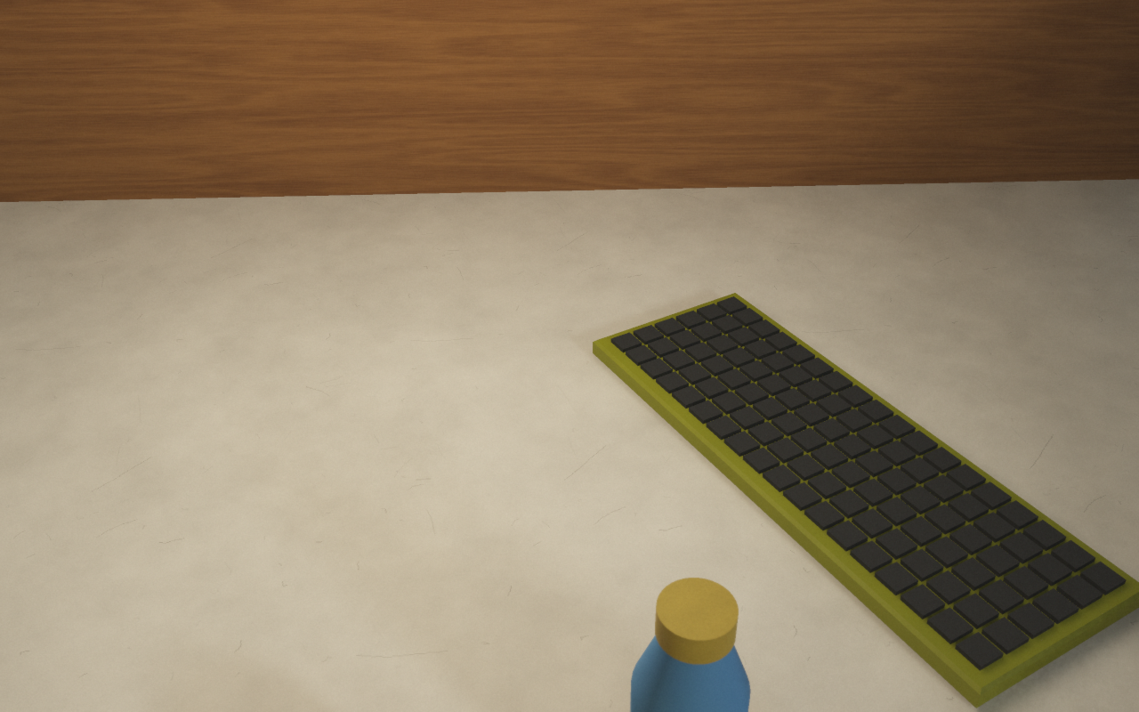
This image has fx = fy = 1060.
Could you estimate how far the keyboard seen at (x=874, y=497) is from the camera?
24.4 inches
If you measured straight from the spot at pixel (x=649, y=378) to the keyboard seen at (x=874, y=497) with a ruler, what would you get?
6.9 inches
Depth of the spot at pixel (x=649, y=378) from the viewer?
28.5 inches
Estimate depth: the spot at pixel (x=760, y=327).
30.3 inches
